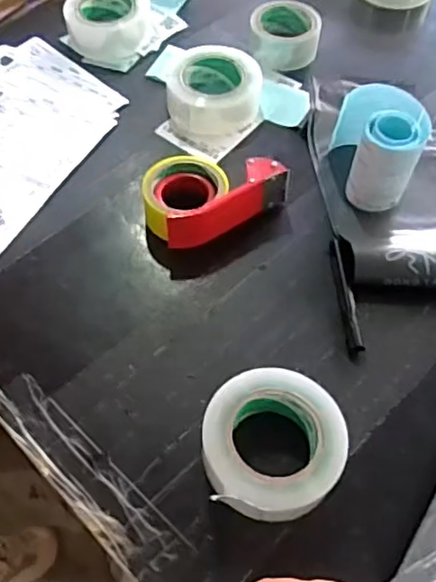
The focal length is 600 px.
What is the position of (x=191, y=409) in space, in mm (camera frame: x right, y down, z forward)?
(-26, 114, 578)

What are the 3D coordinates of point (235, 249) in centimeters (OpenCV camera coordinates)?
(2.0, -4.9, 69.9)

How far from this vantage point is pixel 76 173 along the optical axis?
741 millimetres

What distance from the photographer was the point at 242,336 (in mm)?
626

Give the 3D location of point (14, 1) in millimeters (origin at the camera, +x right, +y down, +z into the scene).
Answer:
(-331, -471, 956)

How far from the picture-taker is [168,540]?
20.67 inches

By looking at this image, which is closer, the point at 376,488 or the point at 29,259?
the point at 376,488

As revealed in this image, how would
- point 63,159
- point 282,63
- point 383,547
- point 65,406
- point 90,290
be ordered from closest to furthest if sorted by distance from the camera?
1. point 383,547
2. point 65,406
3. point 90,290
4. point 63,159
5. point 282,63

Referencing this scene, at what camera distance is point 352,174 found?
720mm

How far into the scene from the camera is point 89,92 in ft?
2.743

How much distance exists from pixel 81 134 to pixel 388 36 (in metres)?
0.570

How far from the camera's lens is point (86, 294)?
0.653 m

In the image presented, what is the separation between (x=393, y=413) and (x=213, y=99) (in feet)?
1.488

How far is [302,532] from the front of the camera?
535 mm

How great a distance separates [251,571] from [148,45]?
733mm

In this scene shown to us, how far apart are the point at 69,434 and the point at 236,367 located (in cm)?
17.6

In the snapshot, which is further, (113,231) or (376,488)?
(113,231)

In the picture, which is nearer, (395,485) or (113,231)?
(395,485)

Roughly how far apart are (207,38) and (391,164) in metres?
0.430

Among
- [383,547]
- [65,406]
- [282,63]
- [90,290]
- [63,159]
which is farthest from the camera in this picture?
[282,63]

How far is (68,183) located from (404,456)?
1.608 ft

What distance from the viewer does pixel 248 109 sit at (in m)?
0.793

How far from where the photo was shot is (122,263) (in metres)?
0.671
